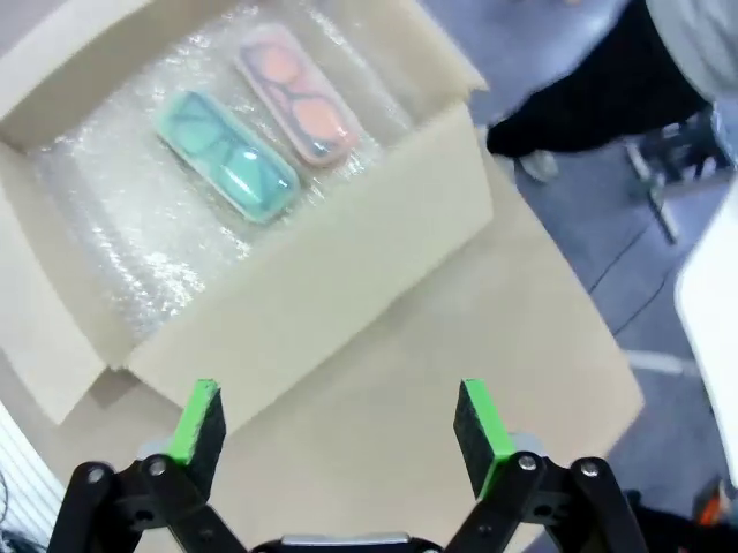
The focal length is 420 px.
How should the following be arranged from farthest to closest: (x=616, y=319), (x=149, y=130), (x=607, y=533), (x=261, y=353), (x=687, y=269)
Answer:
(x=616, y=319), (x=687, y=269), (x=149, y=130), (x=261, y=353), (x=607, y=533)

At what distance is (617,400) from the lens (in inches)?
18.09

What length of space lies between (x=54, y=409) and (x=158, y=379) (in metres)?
0.121

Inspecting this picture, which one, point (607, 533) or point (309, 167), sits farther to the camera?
point (309, 167)

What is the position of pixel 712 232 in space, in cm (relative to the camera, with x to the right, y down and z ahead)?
(57.8, -8.9, 52.9)

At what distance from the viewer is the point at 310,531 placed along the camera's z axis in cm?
37.9

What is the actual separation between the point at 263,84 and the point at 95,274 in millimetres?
238

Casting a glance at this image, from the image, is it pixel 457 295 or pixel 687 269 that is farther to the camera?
pixel 687 269

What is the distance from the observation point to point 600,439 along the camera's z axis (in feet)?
1.484

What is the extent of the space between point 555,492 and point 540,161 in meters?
1.517

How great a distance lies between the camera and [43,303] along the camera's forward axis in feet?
0.816

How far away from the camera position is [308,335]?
0.345 metres

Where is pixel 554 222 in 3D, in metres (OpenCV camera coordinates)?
(0.691, -0.232, 1.446)

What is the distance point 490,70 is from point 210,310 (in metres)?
1.557

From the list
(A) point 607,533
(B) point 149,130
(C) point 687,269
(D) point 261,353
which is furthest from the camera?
(C) point 687,269

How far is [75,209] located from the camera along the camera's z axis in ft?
1.077

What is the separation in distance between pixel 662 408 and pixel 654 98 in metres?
1.578

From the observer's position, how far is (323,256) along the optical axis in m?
0.315

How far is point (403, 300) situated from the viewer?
1.329 feet

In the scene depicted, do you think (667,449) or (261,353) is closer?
(261,353)

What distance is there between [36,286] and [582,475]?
35.0 centimetres

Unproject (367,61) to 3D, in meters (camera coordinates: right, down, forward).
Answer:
(-0.002, -0.233, 0.392)

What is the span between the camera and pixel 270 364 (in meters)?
0.337
